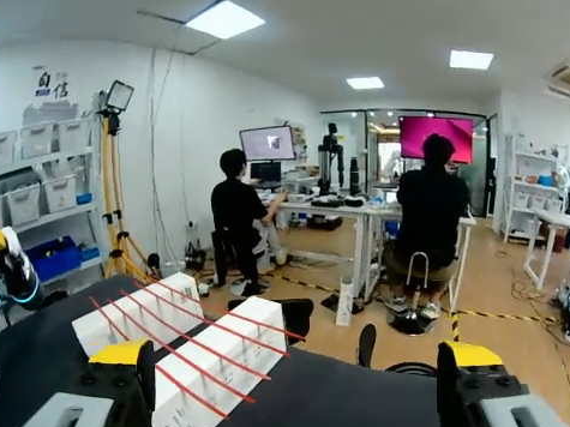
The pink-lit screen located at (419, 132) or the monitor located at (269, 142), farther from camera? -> The monitor.
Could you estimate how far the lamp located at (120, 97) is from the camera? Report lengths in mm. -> 1472 mm.
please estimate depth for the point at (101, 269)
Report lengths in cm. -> 196.3 cm.
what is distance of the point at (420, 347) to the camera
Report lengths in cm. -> 127.8 cm.
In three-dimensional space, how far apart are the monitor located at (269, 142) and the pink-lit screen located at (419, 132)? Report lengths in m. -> 1.445 m.
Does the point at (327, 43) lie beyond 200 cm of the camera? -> Yes.
